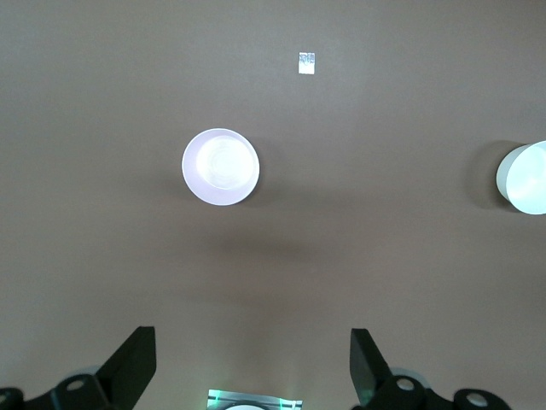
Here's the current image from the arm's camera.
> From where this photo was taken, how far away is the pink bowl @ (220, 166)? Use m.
0.556 m.
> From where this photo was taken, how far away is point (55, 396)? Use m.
0.098 m.
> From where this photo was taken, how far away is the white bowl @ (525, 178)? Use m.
0.519 m.
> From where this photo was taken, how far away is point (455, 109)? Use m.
0.530 m.
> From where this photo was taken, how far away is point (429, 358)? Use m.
0.667 m.
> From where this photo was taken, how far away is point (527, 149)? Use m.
0.504 m.
